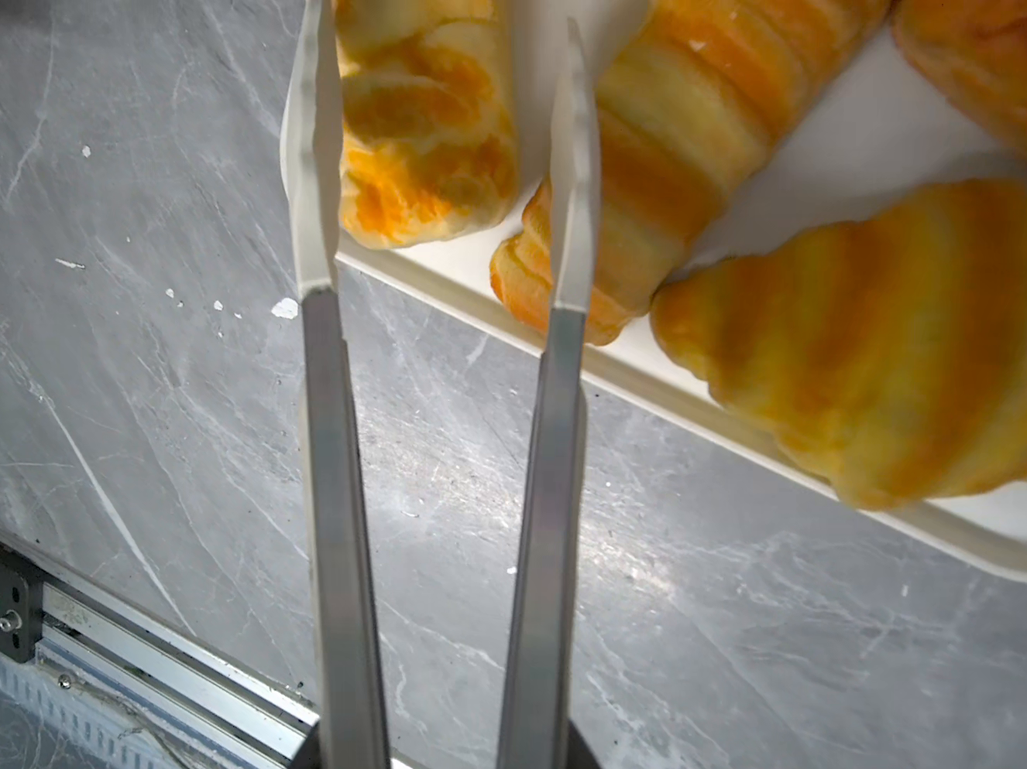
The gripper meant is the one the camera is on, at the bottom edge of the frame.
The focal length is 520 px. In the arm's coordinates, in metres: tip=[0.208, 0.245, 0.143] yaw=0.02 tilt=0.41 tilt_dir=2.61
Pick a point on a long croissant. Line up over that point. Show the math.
Long croissant: pixel (929, 341)
Going straight down, the gripper lands at: (546, 495)
Gap right in the picture ≈ 0.094 m
Gap up in the picture ≈ 0.063 m
Picture right, in the arm's axes = (cos(yaw), sin(yaw)) = (cos(0.02), sin(0.02)) = (1.000, 0.020)
Picture up, in the arm's axes = (-sin(yaw), cos(yaw)) = (-0.020, 1.000)
Move = gap right * picture right + gap up * picture up = 0.094 * (1.000, 0.020) + 0.063 * (-0.020, 1.000) = (0.093, 0.065) m
New position = tip + move = (0.208, 0.245) + (0.093, 0.065) = (0.301, 0.310) m
Length of the move = sqrt(0.093^2 + 0.065^2) = 0.113 m
Lined up before moving (within 0.02 m)? 0.113 >= 0.02, so no
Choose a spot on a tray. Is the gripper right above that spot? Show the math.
Tray: pixel (883, 138)
Going straight down, the gripper lands at: (546, 495)
Gap right in the picture ≈ 0.091 m
Gap up in the picture ≈ 0.115 m
Picture right, in the arm's axes = (cos(yaw), sin(yaw)) = (cos(0.02), sin(0.02)) = (1.000, 0.020)
Picture up, in the arm's axes = (-sin(yaw), cos(yaw)) = (-0.020, 1.000)
Move = gap right * picture right + gap up * picture up = 0.091 * (1.000, 0.020) + 0.115 * (-0.020, 1.000) = (0.089, 0.117) m
New position = tip + move = (0.208, 0.245) + (0.089, 0.117) = (0.297, 0.362) m
Length of the move = sqrt(0.089^2 + 0.117^2) = 0.147 m
Lined up (within 0.02 m)? 0.147 >= 0.02, so no
